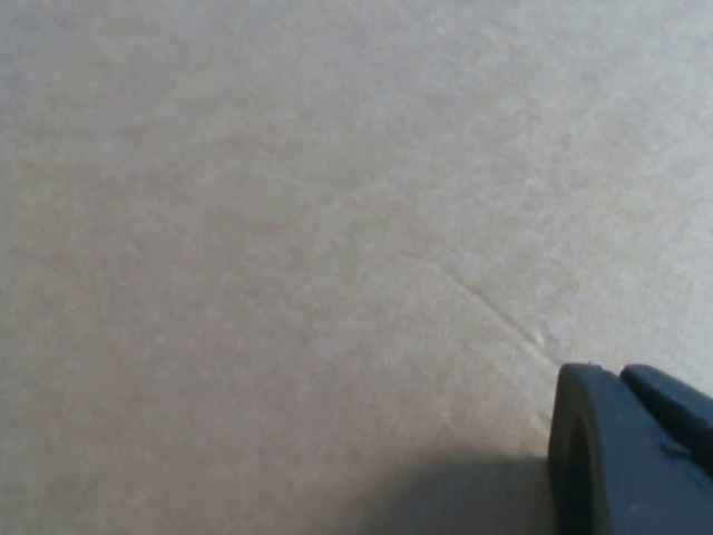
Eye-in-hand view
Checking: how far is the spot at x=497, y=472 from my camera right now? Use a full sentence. The camera depth at the spot at x=497, y=472 is 13.5 centimetres.
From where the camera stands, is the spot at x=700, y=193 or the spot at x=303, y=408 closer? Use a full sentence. Between the spot at x=700, y=193 and the spot at x=303, y=408, the lens is nearest to the spot at x=303, y=408.
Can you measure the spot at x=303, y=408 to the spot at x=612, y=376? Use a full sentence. A string stretched from the spot at x=303, y=408 to the spot at x=612, y=376 would measure 5.9 centimetres.
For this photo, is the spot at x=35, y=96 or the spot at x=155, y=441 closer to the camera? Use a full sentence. Of the spot at x=35, y=96 and the spot at x=155, y=441, the one in front from the camera's view is the spot at x=155, y=441.
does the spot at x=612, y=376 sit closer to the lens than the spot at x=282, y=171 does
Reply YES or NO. YES
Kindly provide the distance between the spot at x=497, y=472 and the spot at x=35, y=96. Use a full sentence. Measured point to point, the spot at x=497, y=472 and the spot at x=35, y=96 are 14.6 centimetres apart.
